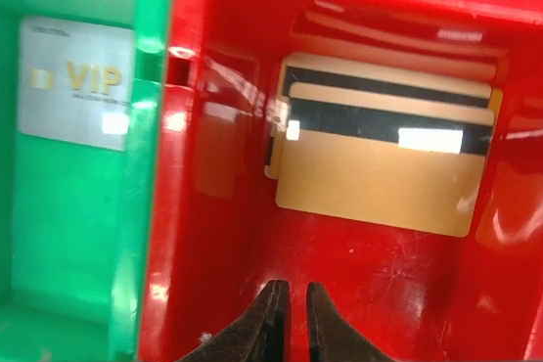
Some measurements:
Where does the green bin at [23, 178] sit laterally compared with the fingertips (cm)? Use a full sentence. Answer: Centering the tool tip on the green bin at [23, 178] calls for a sideways translation of 14 cm left.
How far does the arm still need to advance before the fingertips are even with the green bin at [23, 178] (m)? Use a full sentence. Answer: For the fingertips to be even with the green bin at [23, 178], the arm must advance 0.08 m.
